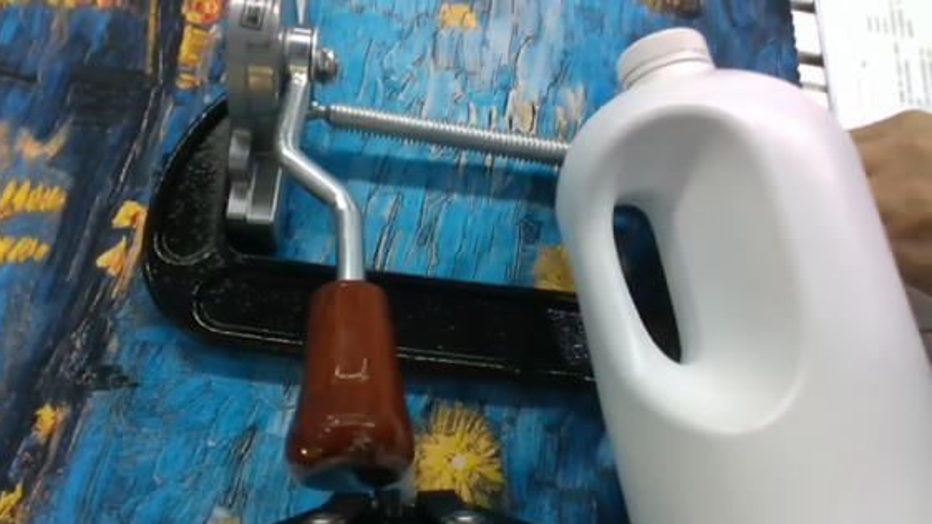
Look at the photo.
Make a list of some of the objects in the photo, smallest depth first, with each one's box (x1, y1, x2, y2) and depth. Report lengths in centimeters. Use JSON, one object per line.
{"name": "metal crank with brown handle", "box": [229, 2, 567, 491], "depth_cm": 22.8}
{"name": "white paper sheet", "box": [816, 0, 932, 128], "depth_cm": 46.4}

